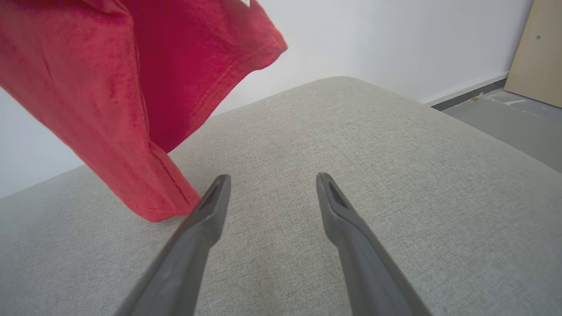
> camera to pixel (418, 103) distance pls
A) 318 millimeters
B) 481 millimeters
A)
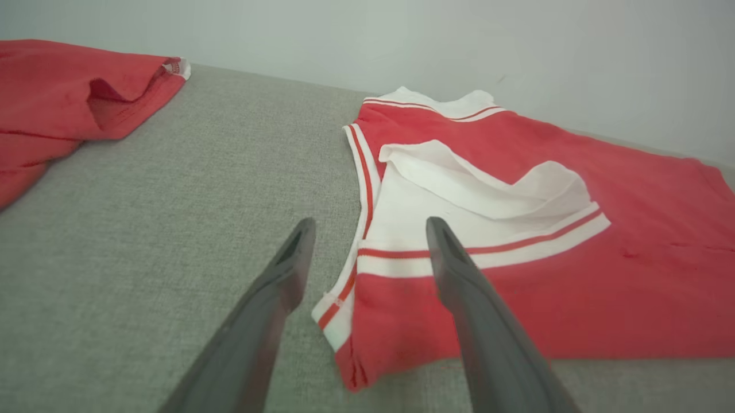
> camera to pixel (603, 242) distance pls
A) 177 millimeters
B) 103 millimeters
A)
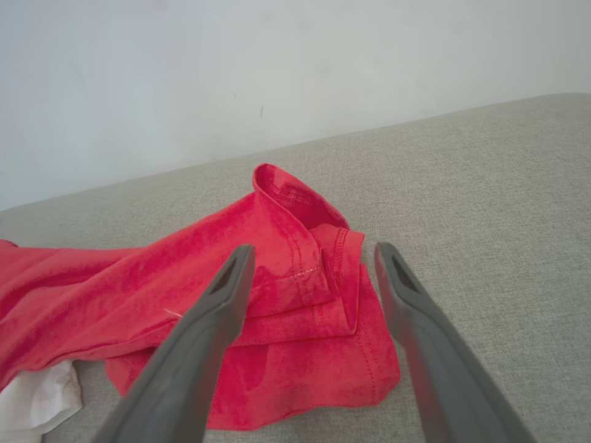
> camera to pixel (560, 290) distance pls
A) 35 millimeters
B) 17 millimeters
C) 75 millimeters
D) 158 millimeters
D)
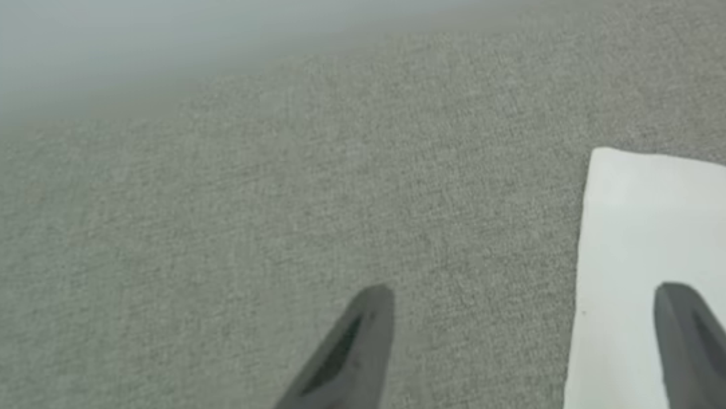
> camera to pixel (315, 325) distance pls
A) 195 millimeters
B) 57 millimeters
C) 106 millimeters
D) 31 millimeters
A)
